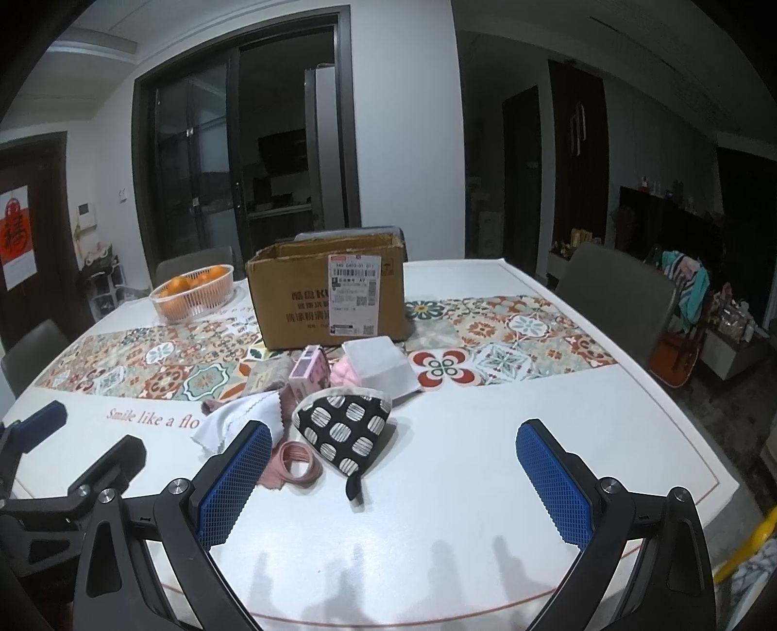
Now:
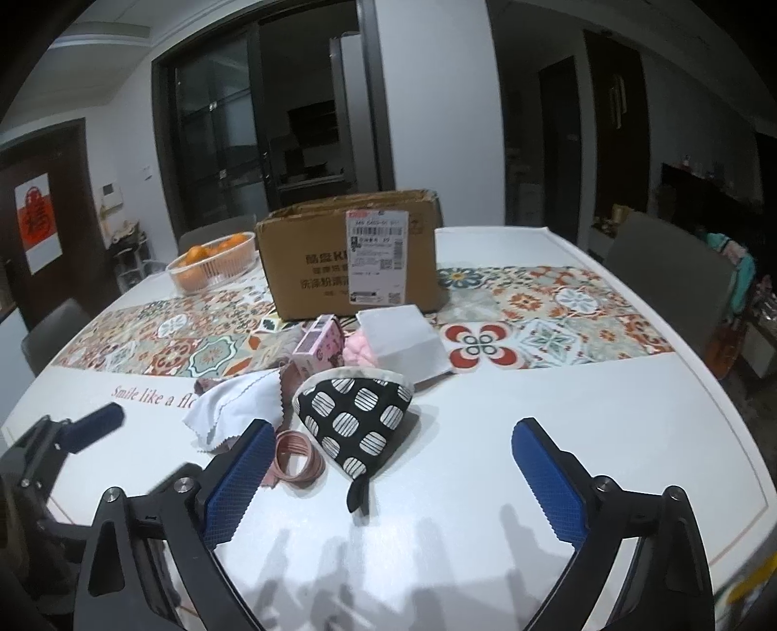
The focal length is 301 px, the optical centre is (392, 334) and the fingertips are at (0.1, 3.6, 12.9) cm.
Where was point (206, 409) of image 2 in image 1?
[215, 427]
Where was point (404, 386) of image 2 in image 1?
[384, 401]
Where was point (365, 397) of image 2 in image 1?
[354, 410]
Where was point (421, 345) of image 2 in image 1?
[395, 369]
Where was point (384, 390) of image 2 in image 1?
[369, 404]
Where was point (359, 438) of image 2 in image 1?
[352, 443]
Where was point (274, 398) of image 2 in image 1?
[275, 415]
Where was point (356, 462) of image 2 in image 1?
[350, 462]
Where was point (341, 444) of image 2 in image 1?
[337, 448]
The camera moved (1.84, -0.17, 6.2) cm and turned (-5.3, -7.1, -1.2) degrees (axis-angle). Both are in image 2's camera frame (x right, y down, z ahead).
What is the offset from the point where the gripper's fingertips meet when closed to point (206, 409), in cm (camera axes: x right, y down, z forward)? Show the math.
Match in image 1: (215, 427)
Lens distortion: large, but it has little effect on this depth
With the camera's turn undone = (215, 427) rotated by (5.3, 7.1, 1.2) degrees = (264, 390)
Disparity in x = 264 - 206 = 58 px
Pixels from centre = 264 - 392 = -128 px
Depth = (focal length × move right - pixels from centre × move ahead) / disparity = (301 × 1.84 - (-128) × 6.2) / 58 = (553.84 - (-793.6)) / 58 = 1347.44 / 58 = 23.2 cm
Right of the camera ≈ -17.1 cm
Down from the camera ≈ 7.0 cm
Offset = (right, down, depth) - fingertips = (-17.1, 7.0, 23.2) - (0.1, 3.6, 12.9) = (-17.2, 3.4, 10.3) cm
If I closed now, would that point be between the fingertips? no
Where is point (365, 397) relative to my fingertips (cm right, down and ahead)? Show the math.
Match in image 1: (354, 410)
Lens distortion: small
With the camera's turn undone = (354, 410) rotated by (5.3, 7.1, 1.2) degrees = (391, 380)
Disparity in x = 391 - 365 = 26 px
Pixels from centre = 391 - 392 = -1 px
Depth = (focal length × move right - pixels from centre × move ahead) / disparity = (301 × 1.84 - (-1) × 6.2) / 26 = (553.84 - (-6.2)) / 26 = 560.04 / 26 = 21.5 cm
Right of the camera = (x - centre x) × depth / focal length = (365 - 392) × 21.5 / 301 = -1.9 cm
Down from the camera = (y - centre y) × depth / focal length = (397 - 334) × 21.5 / 301 = 4.5 cm
Offset = (right, down, depth) - fingertips = (-1.9, 4.5, 21.5) - (0.1, 3.6, 12.9) = (-2.0, 0.9, 8.6) cm
If I closed now, would that point be between the fingertips? no
